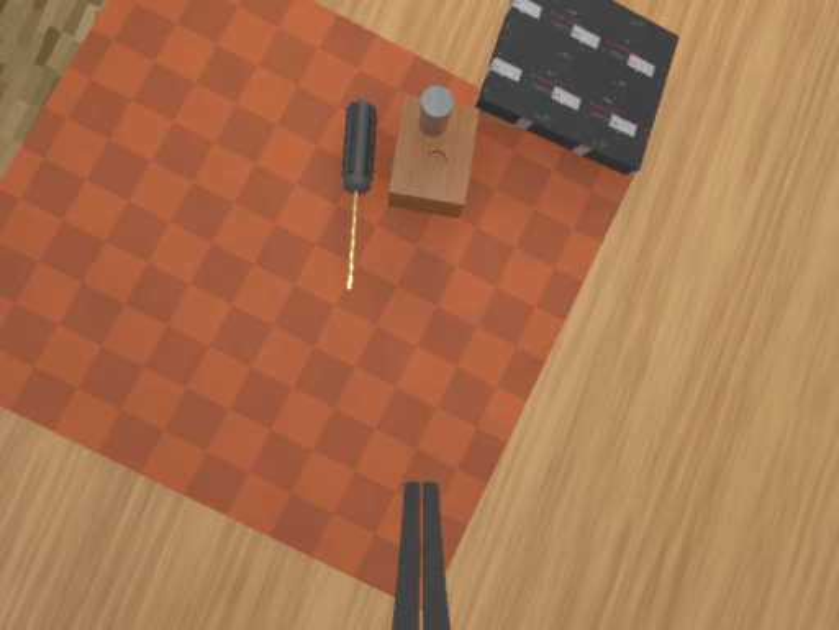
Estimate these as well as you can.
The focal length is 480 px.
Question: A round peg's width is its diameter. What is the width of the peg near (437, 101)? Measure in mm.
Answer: 21

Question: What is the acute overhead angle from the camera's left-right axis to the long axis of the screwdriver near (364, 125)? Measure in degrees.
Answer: 87

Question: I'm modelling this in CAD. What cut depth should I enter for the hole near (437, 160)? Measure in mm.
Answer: 4

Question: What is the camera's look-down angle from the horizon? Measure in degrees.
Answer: 85

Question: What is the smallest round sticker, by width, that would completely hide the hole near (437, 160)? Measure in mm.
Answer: 14

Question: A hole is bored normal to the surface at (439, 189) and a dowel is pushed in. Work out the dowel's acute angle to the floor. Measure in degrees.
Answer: 90

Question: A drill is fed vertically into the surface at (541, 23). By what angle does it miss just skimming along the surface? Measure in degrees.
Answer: 80

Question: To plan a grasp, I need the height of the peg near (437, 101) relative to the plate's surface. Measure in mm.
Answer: 31

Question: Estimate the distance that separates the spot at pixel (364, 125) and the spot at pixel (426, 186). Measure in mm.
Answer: 69

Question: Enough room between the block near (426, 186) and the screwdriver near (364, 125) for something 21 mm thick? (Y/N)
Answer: N

